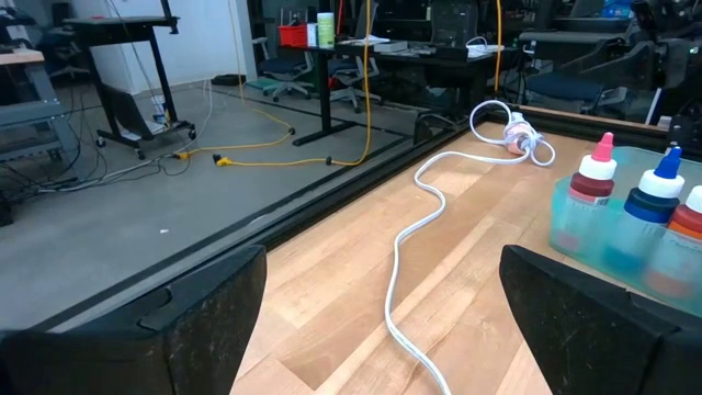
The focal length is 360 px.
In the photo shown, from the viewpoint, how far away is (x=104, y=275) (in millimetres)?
1511

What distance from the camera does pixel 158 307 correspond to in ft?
0.216

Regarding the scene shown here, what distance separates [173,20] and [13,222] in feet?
5.317

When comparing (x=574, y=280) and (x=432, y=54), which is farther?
(x=432, y=54)

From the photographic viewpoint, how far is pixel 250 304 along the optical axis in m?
0.094

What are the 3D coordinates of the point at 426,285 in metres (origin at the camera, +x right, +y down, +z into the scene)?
(0.067, 0.078, 0.331)

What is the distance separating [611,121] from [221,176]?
2178mm

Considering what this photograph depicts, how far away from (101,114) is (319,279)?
399.2 cm

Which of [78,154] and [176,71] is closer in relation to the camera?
[78,154]

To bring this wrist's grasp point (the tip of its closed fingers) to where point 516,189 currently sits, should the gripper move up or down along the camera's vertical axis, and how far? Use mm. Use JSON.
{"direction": "up", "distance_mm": 37}

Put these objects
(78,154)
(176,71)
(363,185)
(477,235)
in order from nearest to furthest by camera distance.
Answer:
(477,235) → (363,185) → (78,154) → (176,71)

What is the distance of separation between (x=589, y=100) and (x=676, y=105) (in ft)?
5.794

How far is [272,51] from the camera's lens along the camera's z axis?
13.683 ft

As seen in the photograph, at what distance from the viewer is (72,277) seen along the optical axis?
1507 millimetres

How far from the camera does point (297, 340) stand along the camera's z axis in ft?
0.922

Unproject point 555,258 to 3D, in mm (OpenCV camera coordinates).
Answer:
(204, 57, 358)

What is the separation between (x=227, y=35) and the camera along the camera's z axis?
4.398 m

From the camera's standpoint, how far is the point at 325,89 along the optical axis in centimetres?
292.4

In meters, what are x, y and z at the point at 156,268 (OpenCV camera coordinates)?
(-0.868, 0.290, 1.549)

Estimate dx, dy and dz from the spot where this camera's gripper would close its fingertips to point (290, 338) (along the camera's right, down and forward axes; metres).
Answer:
(-0.061, 0.090, 0.173)

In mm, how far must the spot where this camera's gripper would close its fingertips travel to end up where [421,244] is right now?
287

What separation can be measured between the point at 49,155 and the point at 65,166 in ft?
0.755

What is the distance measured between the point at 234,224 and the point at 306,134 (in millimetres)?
1455

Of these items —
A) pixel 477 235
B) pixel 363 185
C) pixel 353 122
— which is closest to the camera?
pixel 477 235

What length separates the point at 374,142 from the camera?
2966 mm

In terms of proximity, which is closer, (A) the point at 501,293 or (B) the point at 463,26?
(A) the point at 501,293

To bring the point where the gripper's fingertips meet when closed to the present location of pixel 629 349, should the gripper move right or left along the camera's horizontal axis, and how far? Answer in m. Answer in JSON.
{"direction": "right", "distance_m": 0.039}
